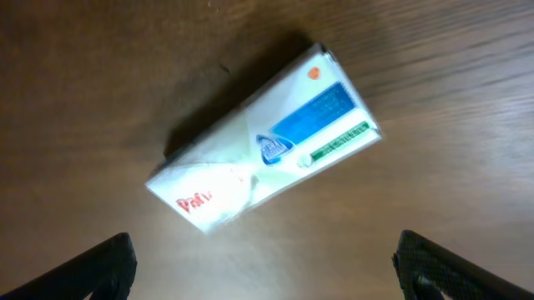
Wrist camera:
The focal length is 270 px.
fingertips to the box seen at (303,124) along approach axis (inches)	1.7
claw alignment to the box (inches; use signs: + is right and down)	[0.6, -1.2]
